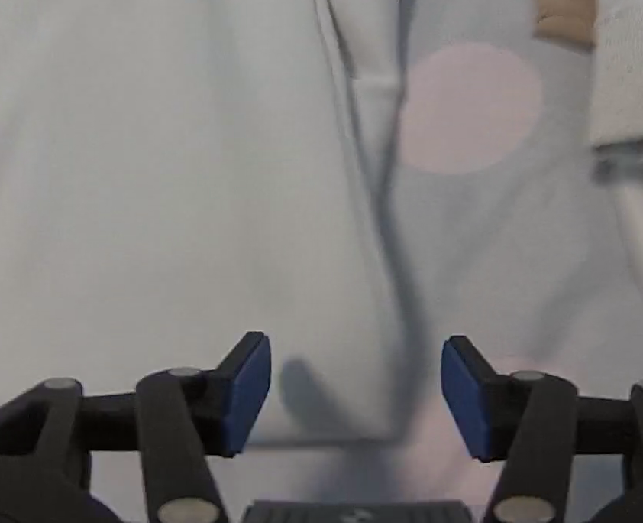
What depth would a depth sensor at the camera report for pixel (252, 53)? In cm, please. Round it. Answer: It's roughly 25 cm from the lens.
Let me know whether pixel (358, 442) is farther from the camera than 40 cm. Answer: no
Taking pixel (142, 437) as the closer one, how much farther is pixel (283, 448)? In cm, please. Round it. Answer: Looks like 12 cm.
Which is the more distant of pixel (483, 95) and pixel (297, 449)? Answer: Pixel (483, 95) is further away.
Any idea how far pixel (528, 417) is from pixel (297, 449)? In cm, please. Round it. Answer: ~13 cm
